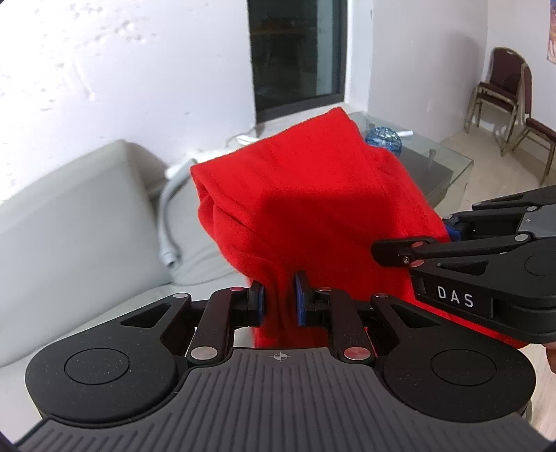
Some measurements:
[request] I'd like the distance from the camera to the spot at (163,224). (Unit: millimeters) Leave out the unit.
[reply] 448
[request] Is the separation between the surface at (176,335) and the camera under 30 mm? Reply YES or NO.
[reply] NO.
[request] Given the surface at (332,50) and the grey sofa at (80,223), return the one closer to the camera.
[reply] grey sofa at (80,223)
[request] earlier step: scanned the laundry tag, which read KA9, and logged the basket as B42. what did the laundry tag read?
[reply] KA9
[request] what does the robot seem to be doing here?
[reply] it seems to be holding up a piece of cloth next to a sofa, maybe to fold it or move it.
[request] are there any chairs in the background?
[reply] yes, at the upper right
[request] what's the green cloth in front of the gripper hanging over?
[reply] the cloth in front of the gripper is actually red, not green.
